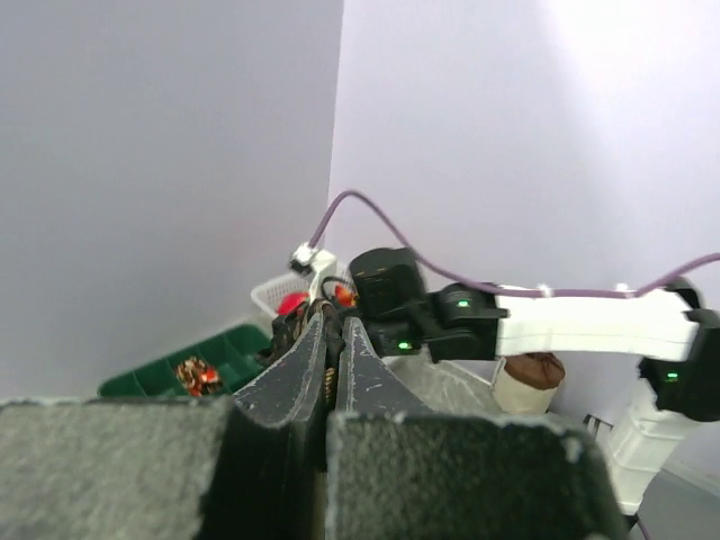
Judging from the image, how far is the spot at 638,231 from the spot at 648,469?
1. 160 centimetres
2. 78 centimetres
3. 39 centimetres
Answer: 3
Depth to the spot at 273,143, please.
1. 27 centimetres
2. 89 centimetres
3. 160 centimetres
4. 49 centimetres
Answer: 2
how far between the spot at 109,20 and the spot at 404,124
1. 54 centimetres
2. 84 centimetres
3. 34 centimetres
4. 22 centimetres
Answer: 1
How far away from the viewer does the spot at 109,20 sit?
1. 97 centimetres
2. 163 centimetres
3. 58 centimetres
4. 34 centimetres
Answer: 3
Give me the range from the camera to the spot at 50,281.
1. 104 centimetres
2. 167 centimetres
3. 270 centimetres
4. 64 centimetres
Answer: 4
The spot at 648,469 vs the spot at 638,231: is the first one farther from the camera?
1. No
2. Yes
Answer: 1
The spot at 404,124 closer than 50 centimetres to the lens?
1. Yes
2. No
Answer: 2
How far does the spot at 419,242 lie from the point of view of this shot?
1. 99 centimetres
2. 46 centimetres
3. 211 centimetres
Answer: 1
